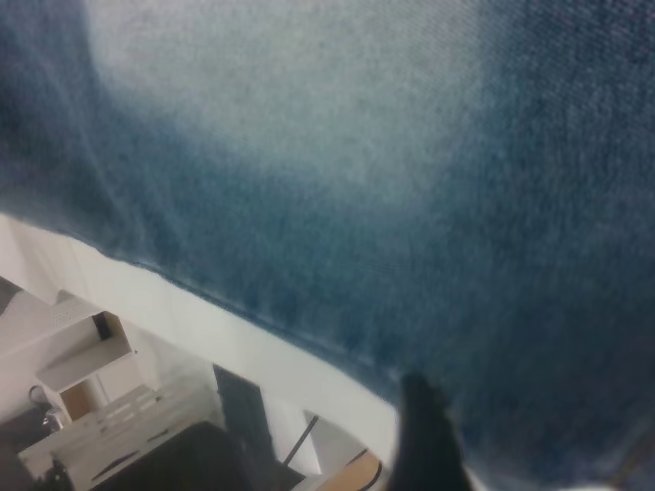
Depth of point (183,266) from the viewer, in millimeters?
251 mm
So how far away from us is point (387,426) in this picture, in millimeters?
207 mm
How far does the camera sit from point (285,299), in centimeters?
20.6 cm
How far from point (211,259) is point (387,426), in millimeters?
88 mm
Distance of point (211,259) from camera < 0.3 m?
Yep
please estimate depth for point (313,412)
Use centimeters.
24.0 cm
